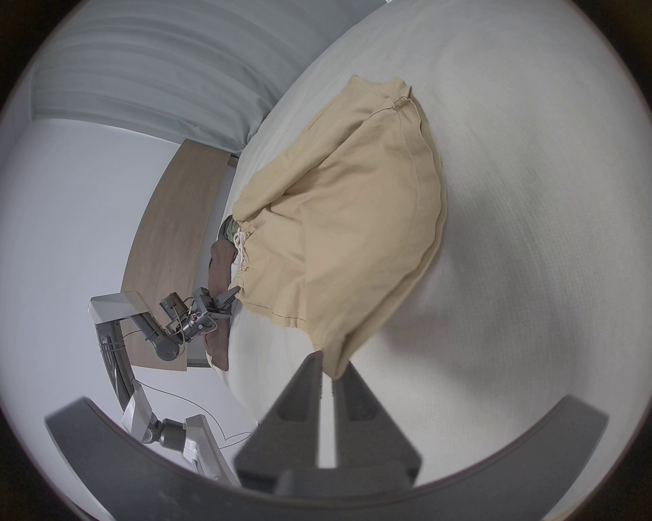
> Please tell me the depth of point (468, 135) as seen from the camera.
about 10.0 cm
> What's the camera depth reading for point (251, 237)?
about 36.5 cm
> I'd like the distance from the camera to point (210, 224).
about 96.4 cm
> For this image, determine the depth of point (390, 258).
about 12.5 cm
